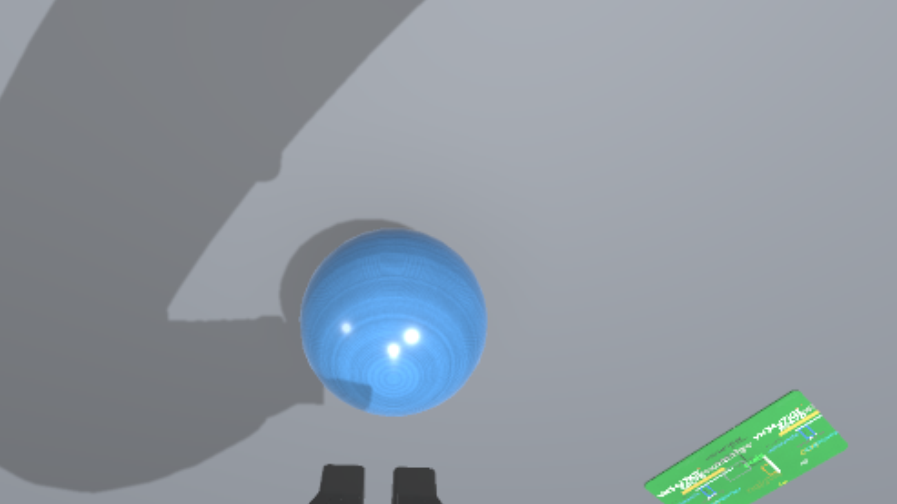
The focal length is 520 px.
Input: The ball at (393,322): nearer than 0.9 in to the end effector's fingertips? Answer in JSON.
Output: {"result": false}
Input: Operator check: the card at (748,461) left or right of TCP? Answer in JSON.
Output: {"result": "right"}
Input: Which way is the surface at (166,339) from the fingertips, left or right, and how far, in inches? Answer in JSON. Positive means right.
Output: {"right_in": -3.8}
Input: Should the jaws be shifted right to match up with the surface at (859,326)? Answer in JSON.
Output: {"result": true}
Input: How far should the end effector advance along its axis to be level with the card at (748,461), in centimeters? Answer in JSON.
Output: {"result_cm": 10.6}
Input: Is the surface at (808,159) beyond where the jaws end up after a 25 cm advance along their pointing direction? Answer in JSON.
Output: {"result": false}
